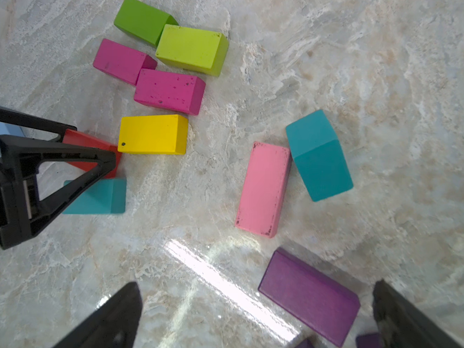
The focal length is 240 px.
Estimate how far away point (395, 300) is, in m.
0.080
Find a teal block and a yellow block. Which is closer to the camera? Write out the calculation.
Teal block: at (318, 157), depth ≈ 15.1 cm
Yellow block: at (149, 134), depth ≈ 20.3 cm
Comparison: 15.1 < 20.3
Answer: teal block
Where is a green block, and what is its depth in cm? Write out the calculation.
Location: (140, 19)
Edges: (138, 38), (152, 7)
Size in pixels = √((152 − 138)² + (38 − 7)²) = 34 px
Real size ≈ 3.0 cm
Depth = focal length × real size / size in pixels = 240 × 3.0 / 34 = 21.2 cm
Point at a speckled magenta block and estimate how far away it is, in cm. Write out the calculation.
Location: (173, 91)
Edges: (166, 108), (173, 73)
Size in pixels = √((173 − 166)² + (108 − 73)²) = 36 px
Real size ≈ 3.0 cm
Depth = focal length × real size / size in pixels = 240 × 3.0 / 36 = 20.0 cm
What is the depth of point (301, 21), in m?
0.193
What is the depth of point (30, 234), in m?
0.161
